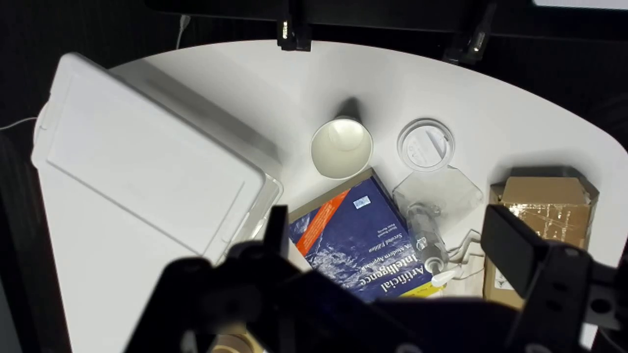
- Facing the lens head-on, would the lid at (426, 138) be off to your left or right?
- left
- If a gradient fades the image to black at its top edge, which of the lid or the blue book would be dimmed more?
- the lid
